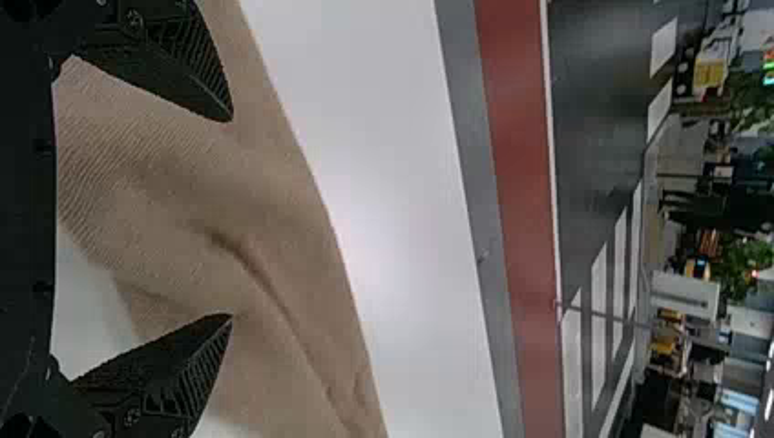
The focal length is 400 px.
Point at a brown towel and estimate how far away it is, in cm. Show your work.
Position in the image: (192, 210)
Opposite edges: (122, 289), (322, 205)
Size in the image = √((322 - 122)² + (289 - 205)²) = 217 px
Real size ≈ 14.9 cm
Depth = focal length × real size / size in the image = 400 × 14.9 / 217 = 27.5 cm
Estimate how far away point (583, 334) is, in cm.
423.1
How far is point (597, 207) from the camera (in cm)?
414.9
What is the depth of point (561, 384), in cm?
385.3
